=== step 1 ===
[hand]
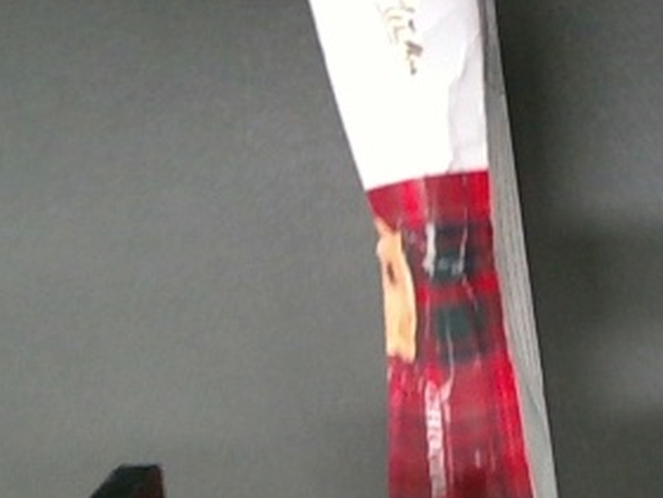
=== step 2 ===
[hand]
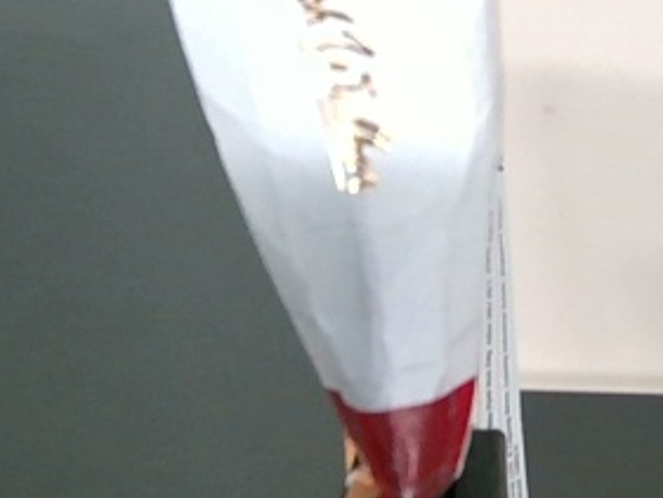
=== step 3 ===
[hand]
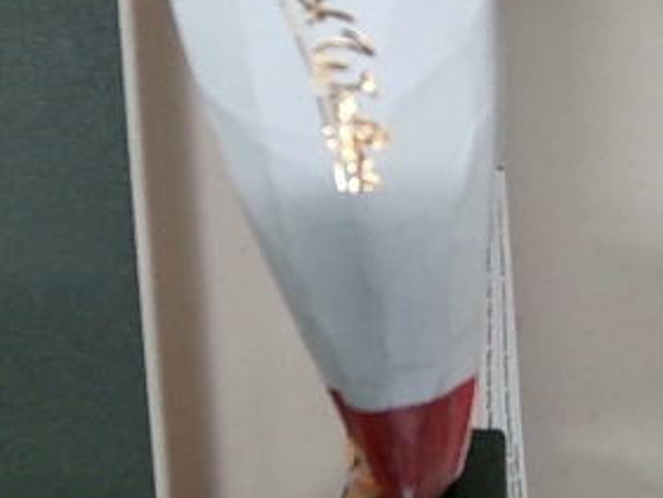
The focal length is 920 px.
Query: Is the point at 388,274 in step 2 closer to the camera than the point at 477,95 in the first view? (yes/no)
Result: Yes.
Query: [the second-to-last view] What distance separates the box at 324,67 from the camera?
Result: 10.1 cm.
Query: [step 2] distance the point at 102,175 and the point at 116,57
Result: 5.6 cm.
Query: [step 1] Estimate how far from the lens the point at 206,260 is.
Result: 30.3 cm.
